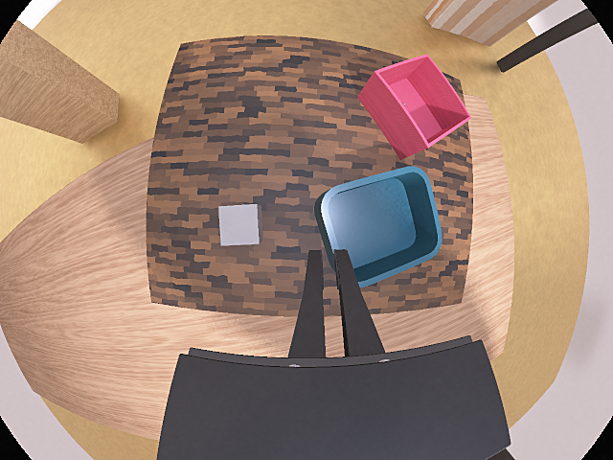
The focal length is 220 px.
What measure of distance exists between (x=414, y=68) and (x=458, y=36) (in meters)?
1.878

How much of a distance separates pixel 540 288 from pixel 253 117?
2.672 metres

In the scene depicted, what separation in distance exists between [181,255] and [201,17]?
5.195 ft

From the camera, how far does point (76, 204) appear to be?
0.766ft

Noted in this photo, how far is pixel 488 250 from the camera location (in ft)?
1.012

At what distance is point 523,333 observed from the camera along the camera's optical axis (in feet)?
4.179

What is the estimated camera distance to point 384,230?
0.280 m

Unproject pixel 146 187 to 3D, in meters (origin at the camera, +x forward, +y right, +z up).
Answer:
(0.249, -0.222, 0.059)

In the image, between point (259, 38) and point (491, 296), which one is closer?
point (259, 38)

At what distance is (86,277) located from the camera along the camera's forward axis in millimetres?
243

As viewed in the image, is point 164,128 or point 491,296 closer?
point 164,128

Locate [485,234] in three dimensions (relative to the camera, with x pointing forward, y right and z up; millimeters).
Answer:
(305, 315, -8)

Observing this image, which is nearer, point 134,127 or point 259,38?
point 259,38

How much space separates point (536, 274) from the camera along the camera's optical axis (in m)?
1.231

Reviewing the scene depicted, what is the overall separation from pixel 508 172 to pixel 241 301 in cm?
183.1

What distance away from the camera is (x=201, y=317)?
10.58 inches

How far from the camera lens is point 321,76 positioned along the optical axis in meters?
0.261
